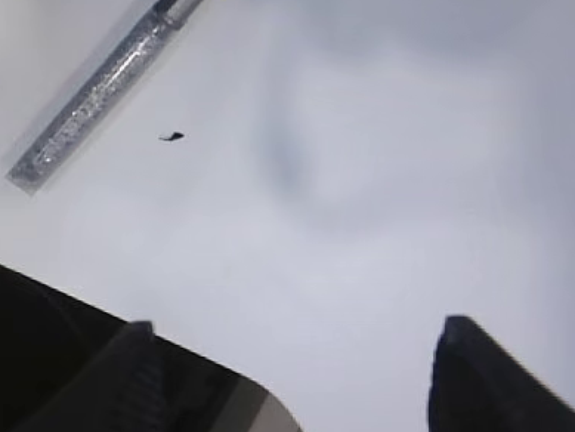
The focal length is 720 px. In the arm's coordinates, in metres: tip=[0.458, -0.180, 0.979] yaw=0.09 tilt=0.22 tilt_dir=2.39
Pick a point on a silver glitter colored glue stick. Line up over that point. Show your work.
Silver glitter colored glue stick: at (138, 51)
Where the gripper would land: (352, 133)
Error right in the picture ≈ -0.086 m
Error up in the picture ≈ 0.034 m
Picture right, in the arm's axes = (cos(yaw), sin(yaw)) = (cos(0.09), sin(0.09)) = (0.996, 0.090)
Picture up, in the arm's axes = (-sin(yaw), cos(yaw)) = (-0.090, 0.996)
Move = error right × picture right + error up × picture up = -0.086 × (0.996, 0.090) + 0.034 × (-0.090, 0.996) = (-0.089, 0.026) m
Target = tip + move = (0.458, -0.180) + (-0.089, 0.026) = (0.369, -0.154) m
Length of the move = √((-0.089)² + 0.026²) = 0.093 m
Already lined up (within 0.02 m)? 0.093 ≥ 0.02, so no
